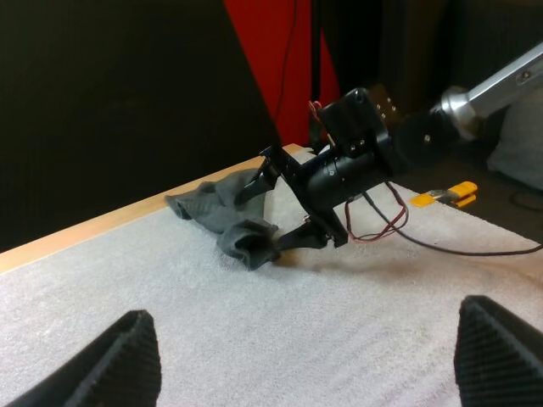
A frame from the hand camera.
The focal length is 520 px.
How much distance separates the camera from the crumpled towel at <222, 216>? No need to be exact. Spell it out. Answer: seven hundred eighty millimetres
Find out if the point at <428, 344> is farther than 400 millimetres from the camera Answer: yes
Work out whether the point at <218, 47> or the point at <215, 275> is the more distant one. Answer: the point at <218, 47>
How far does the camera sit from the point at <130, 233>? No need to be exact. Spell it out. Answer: eight hundred three millimetres
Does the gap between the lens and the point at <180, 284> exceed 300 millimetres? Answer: yes
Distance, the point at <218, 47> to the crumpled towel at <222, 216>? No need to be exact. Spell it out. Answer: six hundred fifty-eight millimetres
